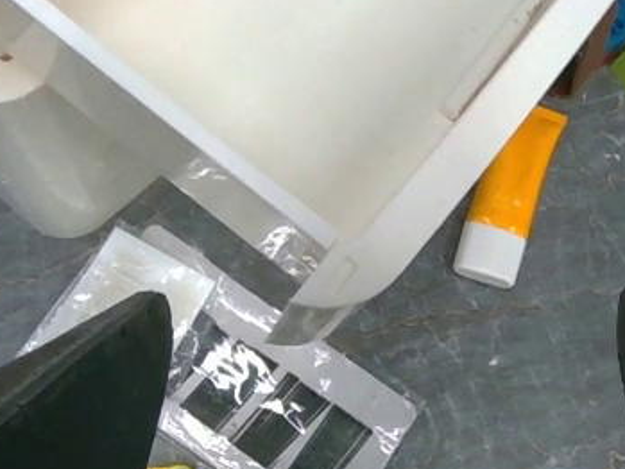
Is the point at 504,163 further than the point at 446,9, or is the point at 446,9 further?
the point at 504,163

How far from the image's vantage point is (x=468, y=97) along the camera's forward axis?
27.0 centimetres

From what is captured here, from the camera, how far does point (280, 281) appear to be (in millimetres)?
411

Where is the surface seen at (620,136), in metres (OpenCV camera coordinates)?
(0.190, -0.060, 0.458)

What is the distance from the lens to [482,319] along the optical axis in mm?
415

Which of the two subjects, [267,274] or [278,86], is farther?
[267,274]

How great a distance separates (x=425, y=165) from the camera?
196mm

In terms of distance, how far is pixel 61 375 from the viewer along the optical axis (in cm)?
10.5

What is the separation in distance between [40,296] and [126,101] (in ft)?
0.724

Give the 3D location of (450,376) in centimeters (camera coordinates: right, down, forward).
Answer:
(7.3, 7.5, 40.3)

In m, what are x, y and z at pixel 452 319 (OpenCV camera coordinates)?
(0.076, 0.046, 0.413)

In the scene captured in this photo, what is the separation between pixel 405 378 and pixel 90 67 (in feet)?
0.839

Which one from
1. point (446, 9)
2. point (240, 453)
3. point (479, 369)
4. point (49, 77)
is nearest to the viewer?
point (49, 77)

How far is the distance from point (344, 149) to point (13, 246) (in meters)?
0.214

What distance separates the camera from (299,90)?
0.267 metres

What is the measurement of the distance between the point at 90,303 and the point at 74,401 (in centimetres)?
29.6

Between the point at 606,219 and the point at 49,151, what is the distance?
30.3cm

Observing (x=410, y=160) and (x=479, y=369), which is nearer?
(x=410, y=160)

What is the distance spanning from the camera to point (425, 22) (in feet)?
0.918

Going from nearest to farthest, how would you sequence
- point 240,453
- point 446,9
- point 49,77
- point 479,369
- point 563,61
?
point 563,61 < point 49,77 < point 446,9 < point 240,453 < point 479,369

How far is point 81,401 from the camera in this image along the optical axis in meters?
0.111

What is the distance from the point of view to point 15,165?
31.8 centimetres
